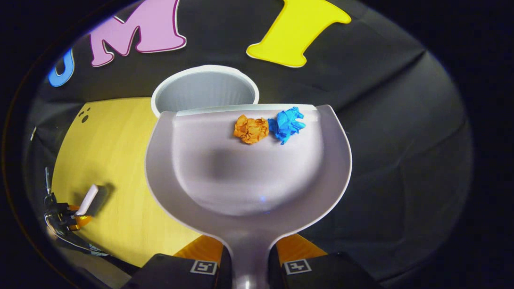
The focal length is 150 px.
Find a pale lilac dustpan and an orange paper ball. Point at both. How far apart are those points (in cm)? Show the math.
Pale lilac dustpan: pixel (247, 174), depth ~ 16.5 cm
Orange paper ball: pixel (251, 129), depth ~ 16.6 cm
Offset in the image plane ~ 5.7 cm
Depth offset = 16.6 - 16.5 = 0.1 cm
Distance = sqrt(offset in the image plane**2 + depth offset**2) = sqrt(5.7**2 + 0.1**2) = 5.7 cm
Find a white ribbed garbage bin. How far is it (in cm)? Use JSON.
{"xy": [205, 89], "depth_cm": 35.4}
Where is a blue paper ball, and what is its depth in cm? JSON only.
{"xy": [286, 124], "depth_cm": 16.6}
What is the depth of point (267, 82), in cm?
39.3
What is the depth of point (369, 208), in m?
0.40
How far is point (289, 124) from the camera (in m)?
0.17
